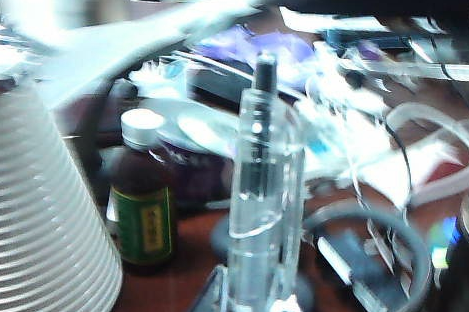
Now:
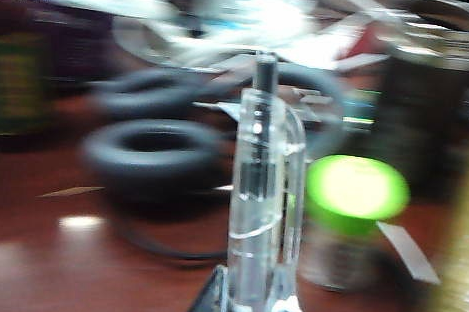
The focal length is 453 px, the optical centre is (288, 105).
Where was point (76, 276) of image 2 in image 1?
out of view
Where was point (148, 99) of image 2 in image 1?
hidden
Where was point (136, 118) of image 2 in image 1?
hidden
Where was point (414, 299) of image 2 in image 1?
out of view
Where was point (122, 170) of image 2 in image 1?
out of view
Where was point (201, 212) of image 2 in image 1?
out of view
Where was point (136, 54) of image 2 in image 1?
hidden
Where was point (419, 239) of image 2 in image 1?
out of view
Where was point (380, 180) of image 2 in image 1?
out of view
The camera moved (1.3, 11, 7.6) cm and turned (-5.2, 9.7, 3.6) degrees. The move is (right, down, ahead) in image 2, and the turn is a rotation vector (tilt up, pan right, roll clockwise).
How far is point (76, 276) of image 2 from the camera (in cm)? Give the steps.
Match in image 1: out of view, so can't triangulate
Depth by eye ~ 29.6 cm
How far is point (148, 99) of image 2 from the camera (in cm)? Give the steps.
Match in image 1: hidden, so can't triangulate
Depth by eye ~ 38.8 cm
